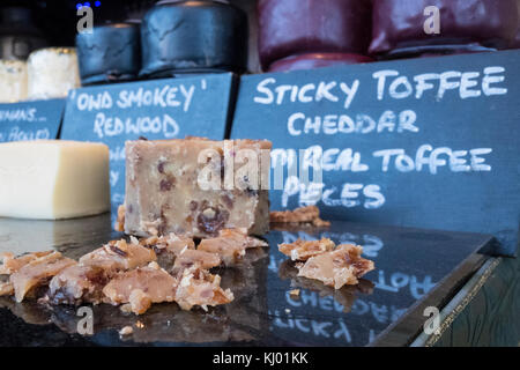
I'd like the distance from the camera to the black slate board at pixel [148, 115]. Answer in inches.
23.4
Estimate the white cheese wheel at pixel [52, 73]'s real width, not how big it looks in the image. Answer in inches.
2.4
